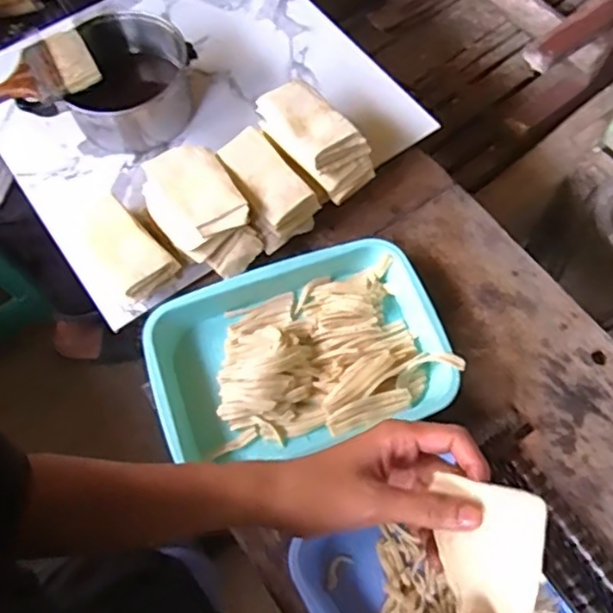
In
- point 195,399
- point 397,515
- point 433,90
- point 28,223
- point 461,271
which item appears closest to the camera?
point 397,515

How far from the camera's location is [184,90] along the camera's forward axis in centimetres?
83.3

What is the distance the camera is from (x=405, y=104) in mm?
871

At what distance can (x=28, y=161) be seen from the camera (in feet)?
2.88

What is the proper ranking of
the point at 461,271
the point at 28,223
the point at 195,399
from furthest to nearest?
the point at 28,223, the point at 461,271, the point at 195,399

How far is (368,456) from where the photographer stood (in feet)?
1.31

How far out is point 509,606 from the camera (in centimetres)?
37.1

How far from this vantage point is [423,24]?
4.639ft

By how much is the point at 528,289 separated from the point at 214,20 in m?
0.60

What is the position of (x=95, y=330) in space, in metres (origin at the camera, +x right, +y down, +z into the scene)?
(-0.490, 0.056, 1.526)

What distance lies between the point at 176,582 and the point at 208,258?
34.5cm

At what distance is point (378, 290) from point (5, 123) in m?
0.55

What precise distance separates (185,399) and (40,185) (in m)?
0.36

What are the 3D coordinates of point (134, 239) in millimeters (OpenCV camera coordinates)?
(-195, -76, 745)

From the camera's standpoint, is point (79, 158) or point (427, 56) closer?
point (79, 158)

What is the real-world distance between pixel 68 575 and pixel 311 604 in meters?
0.23

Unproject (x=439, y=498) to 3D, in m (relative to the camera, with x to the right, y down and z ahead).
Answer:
(0.077, 0.111, 0.375)

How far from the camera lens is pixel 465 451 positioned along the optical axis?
0.39 m

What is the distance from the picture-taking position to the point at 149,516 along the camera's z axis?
0.41 m

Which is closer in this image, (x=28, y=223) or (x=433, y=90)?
(x=28, y=223)

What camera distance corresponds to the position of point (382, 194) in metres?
0.83

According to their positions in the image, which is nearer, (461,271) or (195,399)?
(195,399)

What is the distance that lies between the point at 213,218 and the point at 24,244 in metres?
0.74
